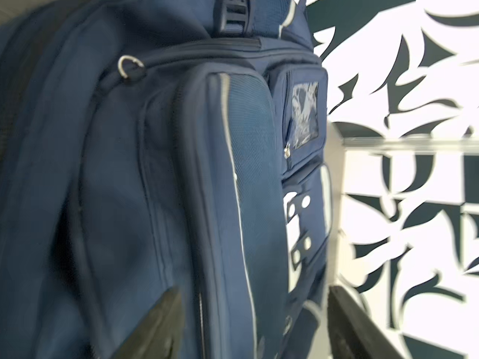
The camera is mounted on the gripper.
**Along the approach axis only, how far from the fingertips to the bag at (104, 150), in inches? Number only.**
1.6

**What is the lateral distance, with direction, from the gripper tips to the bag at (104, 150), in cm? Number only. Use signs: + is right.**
-6.5

